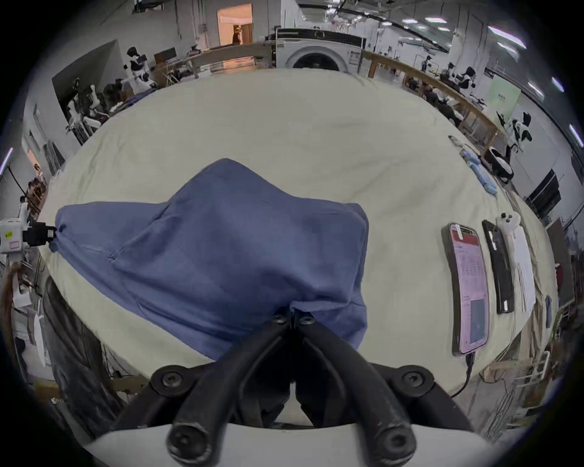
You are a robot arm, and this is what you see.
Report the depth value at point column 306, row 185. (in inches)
7 in
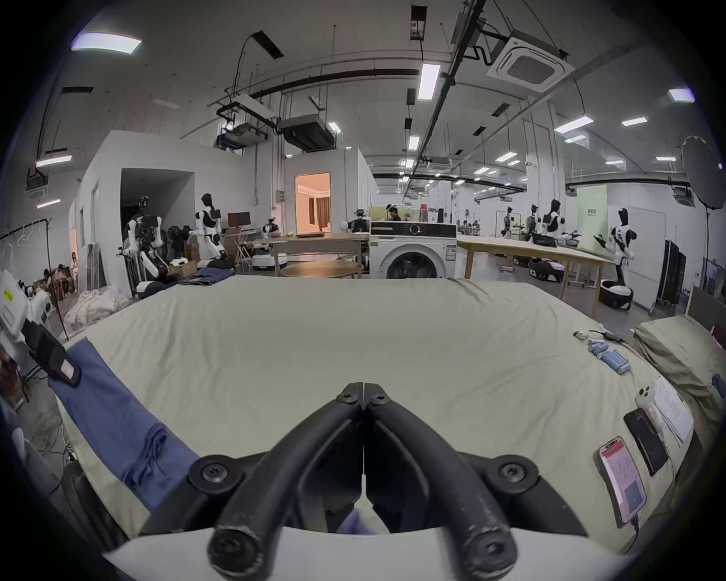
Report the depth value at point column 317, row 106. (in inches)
217 in
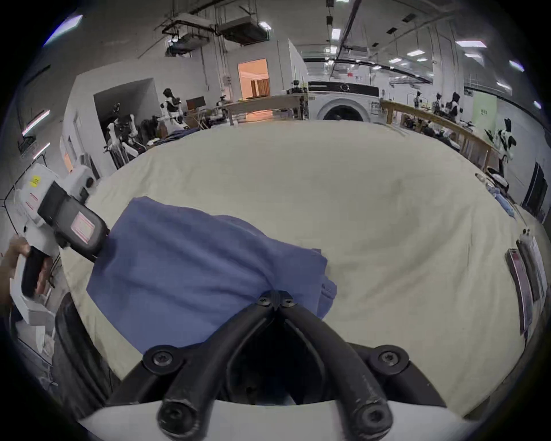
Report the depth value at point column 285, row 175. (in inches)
11 in
